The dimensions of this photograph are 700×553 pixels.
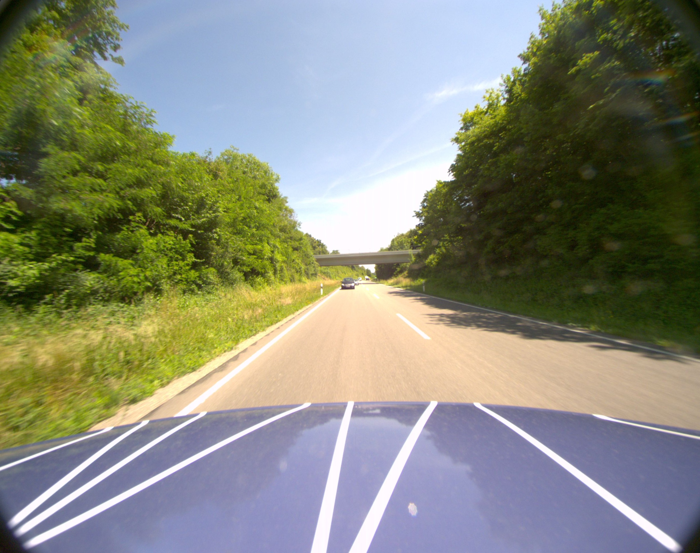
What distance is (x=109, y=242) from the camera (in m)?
7.80

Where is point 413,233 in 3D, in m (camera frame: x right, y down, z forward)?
(19.39, -14.25, 76.28)

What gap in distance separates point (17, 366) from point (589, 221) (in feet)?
60.9

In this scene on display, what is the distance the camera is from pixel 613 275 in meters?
10.3

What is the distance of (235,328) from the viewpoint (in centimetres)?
822

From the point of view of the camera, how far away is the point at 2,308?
5.68m

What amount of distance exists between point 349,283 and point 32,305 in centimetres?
2734

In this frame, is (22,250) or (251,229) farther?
(251,229)

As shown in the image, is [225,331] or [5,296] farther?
[225,331]

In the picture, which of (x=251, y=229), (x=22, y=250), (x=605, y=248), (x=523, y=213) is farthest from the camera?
(x=251, y=229)

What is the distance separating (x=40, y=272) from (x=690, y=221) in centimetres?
1817

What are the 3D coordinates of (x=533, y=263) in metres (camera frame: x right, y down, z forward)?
(11.97, -1.00, 16.18)

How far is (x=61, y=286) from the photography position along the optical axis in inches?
236

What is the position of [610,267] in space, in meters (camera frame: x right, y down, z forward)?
(11.00, -0.49, 10.42)

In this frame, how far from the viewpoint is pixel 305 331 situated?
783 cm

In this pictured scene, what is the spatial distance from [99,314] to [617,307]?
16.6 metres

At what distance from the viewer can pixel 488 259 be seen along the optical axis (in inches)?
804

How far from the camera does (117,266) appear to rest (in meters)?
7.53

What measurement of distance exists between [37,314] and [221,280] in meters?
8.58

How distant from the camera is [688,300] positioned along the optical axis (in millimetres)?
7651

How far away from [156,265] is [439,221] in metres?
30.7

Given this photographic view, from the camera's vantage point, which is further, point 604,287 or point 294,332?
point 604,287

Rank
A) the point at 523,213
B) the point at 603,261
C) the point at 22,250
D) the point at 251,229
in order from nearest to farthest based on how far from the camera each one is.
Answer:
the point at 22,250 → the point at 603,261 → the point at 523,213 → the point at 251,229
